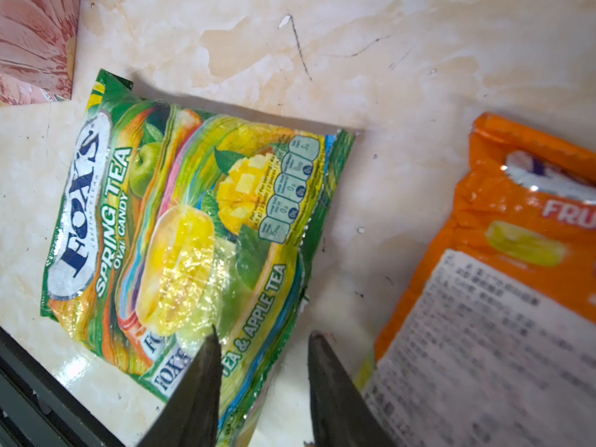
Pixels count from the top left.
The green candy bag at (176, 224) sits 4.4 inches from the camera.
